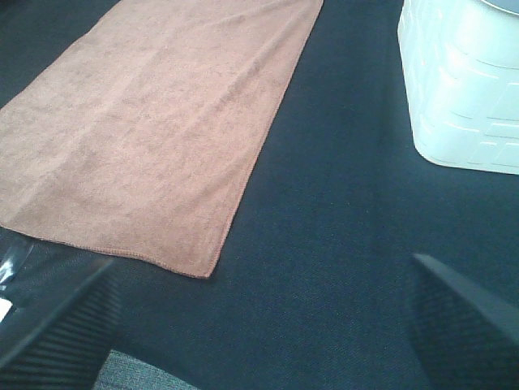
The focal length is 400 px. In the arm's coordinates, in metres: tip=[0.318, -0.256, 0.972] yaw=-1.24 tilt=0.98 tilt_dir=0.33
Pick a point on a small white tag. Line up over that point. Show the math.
Small white tag: pixel (6, 305)
Spot straight below the gripper: below the picture
Gap right in the picture ≈ -0.202 m
Gap up in the picture ≈ 0.068 m
Picture right, in the arm's axes = (cos(yaw), sin(yaw)) = (cos(-1.24), sin(-1.24)) = (0.325, -0.946)
Picture up, in the arm's axes = (-sin(yaw), cos(yaw)) = (0.946, 0.325)
Move = gap right × picture right + gap up × picture up = -0.202 × (0.325, -0.946) + 0.068 × (0.946, 0.325) = (-0.001, 0.213) m
New position = tip + move = (0.318, -0.256) + (-0.001, 0.213) = (0.317, -0.043) m
Distance to move = √((-0.001)² + 0.213²) = 0.213 m
Lined up already (within 0.02 m)? 0.213 ≥ 0.02, so no
